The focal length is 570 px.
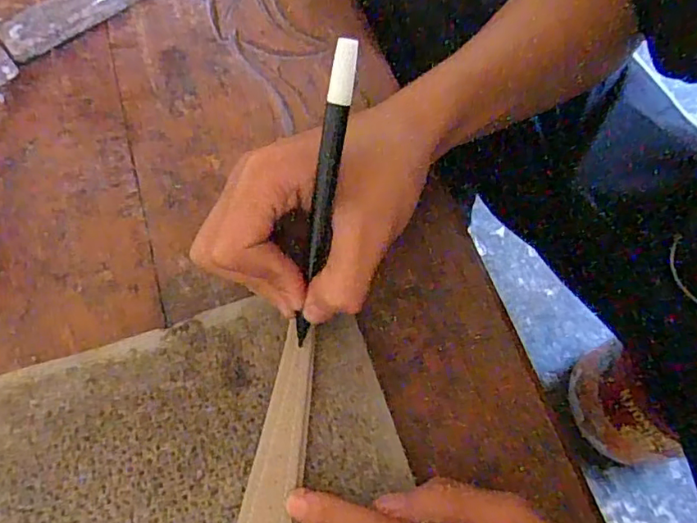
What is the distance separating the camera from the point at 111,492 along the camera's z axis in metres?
0.247

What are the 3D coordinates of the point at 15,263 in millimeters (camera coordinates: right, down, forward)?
(-179, 1, 307)

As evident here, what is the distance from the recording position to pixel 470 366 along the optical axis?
0.293 m

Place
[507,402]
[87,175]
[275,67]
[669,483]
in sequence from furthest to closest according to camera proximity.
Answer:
[669,483] → [275,67] → [87,175] → [507,402]

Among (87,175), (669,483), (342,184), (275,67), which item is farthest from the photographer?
(669,483)

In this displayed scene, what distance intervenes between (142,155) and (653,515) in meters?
0.652

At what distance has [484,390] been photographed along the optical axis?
0.941ft

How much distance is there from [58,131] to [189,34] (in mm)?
106

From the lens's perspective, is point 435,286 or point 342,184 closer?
point 342,184

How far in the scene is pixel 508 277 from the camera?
75.0 centimetres

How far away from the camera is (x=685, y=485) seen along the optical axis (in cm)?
64.5

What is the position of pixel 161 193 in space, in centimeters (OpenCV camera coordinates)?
(-10.8, -3.9, 32.9)

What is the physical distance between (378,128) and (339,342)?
0.338ft

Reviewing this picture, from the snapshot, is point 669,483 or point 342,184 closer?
point 342,184

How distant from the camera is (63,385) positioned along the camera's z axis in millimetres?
265

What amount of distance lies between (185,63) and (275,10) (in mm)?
75

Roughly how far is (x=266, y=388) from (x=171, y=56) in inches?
9.13

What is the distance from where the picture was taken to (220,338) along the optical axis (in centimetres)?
27.7

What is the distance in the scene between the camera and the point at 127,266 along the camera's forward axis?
31.1 cm

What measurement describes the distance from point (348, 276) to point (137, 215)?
0.152m

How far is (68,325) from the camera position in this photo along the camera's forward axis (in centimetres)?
29.6

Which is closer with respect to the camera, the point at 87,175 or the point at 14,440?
the point at 14,440

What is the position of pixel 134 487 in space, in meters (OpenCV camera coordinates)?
(-0.094, 0.099, 0.248)
